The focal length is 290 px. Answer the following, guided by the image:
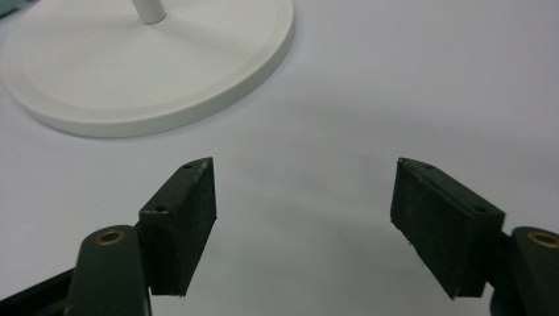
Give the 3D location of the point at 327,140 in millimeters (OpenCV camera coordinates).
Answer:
(26, -9, 151)

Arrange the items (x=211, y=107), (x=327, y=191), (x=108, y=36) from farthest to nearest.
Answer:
(x=108, y=36) → (x=211, y=107) → (x=327, y=191)

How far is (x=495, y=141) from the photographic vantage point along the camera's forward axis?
14.6cm

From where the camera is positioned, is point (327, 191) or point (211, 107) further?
point (211, 107)

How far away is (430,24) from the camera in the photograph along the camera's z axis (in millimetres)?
203

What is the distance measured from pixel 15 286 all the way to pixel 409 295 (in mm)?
158

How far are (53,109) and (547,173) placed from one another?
10.18 inches

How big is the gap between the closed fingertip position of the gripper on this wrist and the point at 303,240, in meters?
0.030

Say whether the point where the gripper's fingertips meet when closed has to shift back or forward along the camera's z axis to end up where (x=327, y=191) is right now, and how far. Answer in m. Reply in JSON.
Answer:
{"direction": "forward", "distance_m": 0.022}

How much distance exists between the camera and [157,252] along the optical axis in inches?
2.57

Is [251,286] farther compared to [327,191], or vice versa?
[327,191]

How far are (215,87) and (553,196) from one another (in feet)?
0.568

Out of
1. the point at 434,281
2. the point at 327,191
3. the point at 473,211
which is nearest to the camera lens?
the point at 473,211

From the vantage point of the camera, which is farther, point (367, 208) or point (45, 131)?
point (45, 131)

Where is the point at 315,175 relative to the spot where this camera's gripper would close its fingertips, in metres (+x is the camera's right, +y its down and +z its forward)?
(0.009, 0.002, 0.027)

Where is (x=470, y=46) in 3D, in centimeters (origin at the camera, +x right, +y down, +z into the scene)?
(12.6, -7.3, 18.8)

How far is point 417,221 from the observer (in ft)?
0.277

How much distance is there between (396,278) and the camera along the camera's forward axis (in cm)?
11.2

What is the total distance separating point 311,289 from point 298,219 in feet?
0.095

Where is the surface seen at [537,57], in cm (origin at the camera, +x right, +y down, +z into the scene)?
(16.2, -6.3, 17.9)

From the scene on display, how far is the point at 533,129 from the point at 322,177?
115mm

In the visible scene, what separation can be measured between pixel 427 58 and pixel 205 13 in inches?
6.17

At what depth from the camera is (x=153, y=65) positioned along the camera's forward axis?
0.584 ft

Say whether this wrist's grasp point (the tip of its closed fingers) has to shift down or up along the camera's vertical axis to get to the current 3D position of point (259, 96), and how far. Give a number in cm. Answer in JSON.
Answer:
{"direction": "up", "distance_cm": 4.3}

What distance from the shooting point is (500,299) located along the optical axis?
0.210ft

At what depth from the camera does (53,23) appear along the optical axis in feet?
0.691

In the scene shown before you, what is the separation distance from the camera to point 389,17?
0.210m
